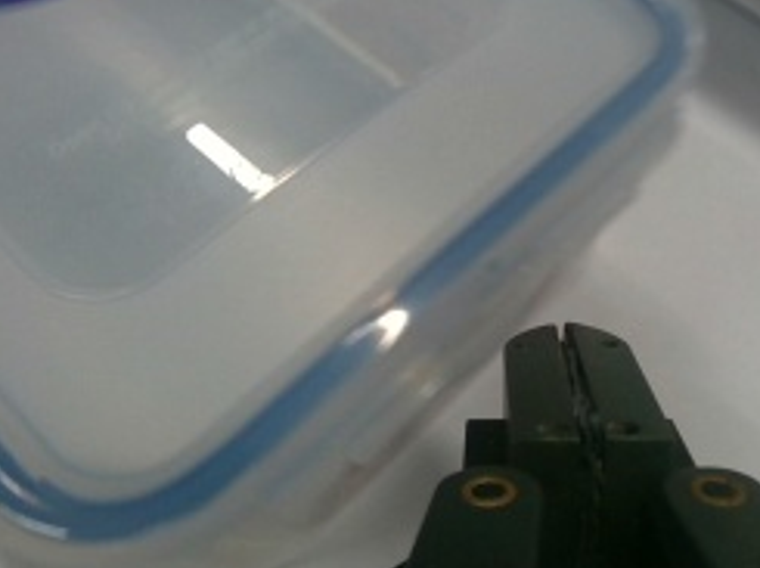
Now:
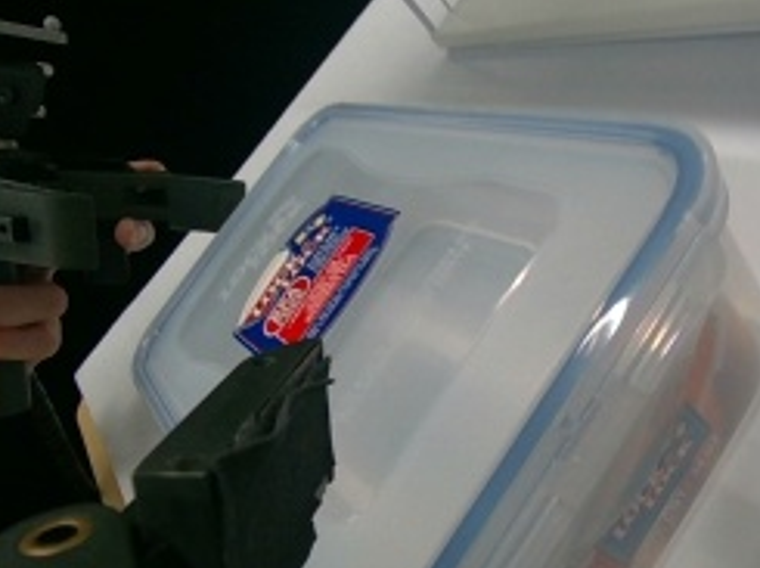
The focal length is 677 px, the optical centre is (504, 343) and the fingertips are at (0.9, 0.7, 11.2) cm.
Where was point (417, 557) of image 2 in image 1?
[226, 382]
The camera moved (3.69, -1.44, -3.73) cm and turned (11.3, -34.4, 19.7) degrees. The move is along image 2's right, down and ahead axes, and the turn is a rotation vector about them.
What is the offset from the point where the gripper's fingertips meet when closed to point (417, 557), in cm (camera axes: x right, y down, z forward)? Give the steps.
Match in image 1: (226, 382)
Lens distortion: small
Corrected for the turn = (226, 382) rotated by (-11.3, 34.4, -19.7) degrees = (693, 537)
Parallax in x = 693 - 417 = 276 px
Pixels from centre = 693 - 504 = 189 px
Depth = (focal length * move right - pixels from centre * move ahead) / parallax = (677 * 3.69 - 189 * (-3.73)) / 276 = (2498.13 - (-704.97)) / 276 = 3203.1 / 276 = 11.6 cm
Right of the camera = (x - centre x) * depth / focal length = (417 - 504) * 11.6 / 677 = -1.5 cm
Down from the camera = (y - centre y) * depth / focal length = (557 - 343) * 11.6 / 677 = 3.7 cm
Offset = (right, down, depth) - fingertips = (-1.5, 3.7, 11.6) - (0.9, 0.7, 11.2) = (-2.4, 3.0, 0.4) cm
Between the fingers? no
